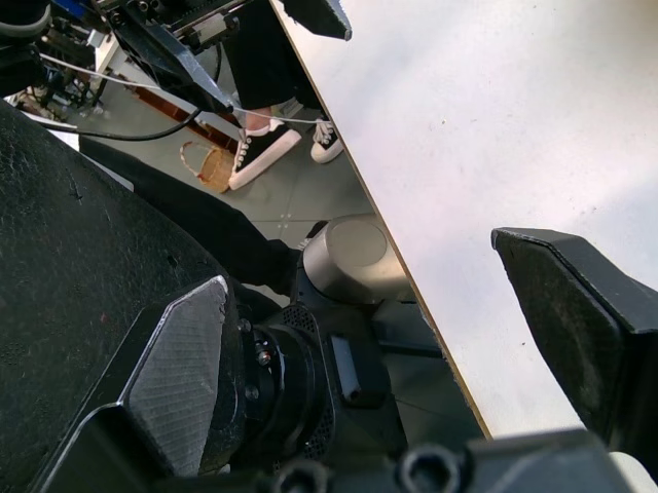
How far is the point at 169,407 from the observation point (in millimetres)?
72

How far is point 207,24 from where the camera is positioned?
8.13 inches

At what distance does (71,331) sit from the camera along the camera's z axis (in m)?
0.159

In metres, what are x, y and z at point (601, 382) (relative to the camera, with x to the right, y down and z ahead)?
(0.045, 0.023, 0.066)

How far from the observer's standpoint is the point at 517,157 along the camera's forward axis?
21.3 cm

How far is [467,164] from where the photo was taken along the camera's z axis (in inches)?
9.33

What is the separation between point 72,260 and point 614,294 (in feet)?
0.627

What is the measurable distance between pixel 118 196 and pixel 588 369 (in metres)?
0.220

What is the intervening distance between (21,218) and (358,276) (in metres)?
0.300

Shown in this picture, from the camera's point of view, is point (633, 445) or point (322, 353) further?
point (322, 353)

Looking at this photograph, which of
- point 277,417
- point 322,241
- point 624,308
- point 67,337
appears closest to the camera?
point 624,308

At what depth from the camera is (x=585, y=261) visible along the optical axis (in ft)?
0.246

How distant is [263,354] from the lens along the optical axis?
284 millimetres

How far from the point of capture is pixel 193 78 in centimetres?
18.3

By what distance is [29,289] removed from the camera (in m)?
0.154

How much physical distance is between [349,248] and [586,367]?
0.355 metres

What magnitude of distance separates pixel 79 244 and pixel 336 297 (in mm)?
285

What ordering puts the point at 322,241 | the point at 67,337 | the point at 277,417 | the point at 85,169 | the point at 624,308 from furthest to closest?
1. the point at 322,241
2. the point at 277,417
3. the point at 85,169
4. the point at 67,337
5. the point at 624,308

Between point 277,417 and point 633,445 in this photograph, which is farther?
point 277,417

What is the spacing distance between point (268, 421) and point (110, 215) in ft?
0.537

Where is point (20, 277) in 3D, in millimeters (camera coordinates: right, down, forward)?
(-120, 13, 153)

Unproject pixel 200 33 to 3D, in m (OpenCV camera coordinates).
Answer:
(-0.067, -0.110, 0.207)

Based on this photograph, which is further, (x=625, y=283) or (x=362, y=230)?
(x=362, y=230)
